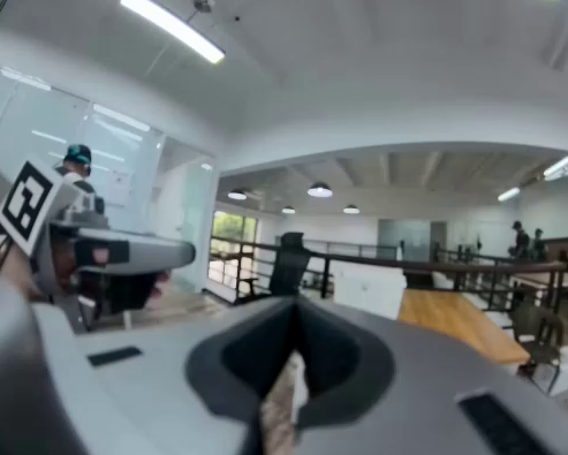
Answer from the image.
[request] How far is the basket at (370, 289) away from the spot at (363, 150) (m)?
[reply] approx. 1.5 m
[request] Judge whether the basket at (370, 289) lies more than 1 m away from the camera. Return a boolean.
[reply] false
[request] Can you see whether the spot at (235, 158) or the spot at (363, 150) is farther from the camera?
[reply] the spot at (235, 158)
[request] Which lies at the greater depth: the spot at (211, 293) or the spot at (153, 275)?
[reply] the spot at (211, 293)
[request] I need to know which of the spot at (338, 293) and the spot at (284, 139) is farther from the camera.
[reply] the spot at (284, 139)
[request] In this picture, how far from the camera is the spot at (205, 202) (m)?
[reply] approx. 2.8 m
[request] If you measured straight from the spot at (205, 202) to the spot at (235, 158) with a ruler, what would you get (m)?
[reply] approx. 0.9 m
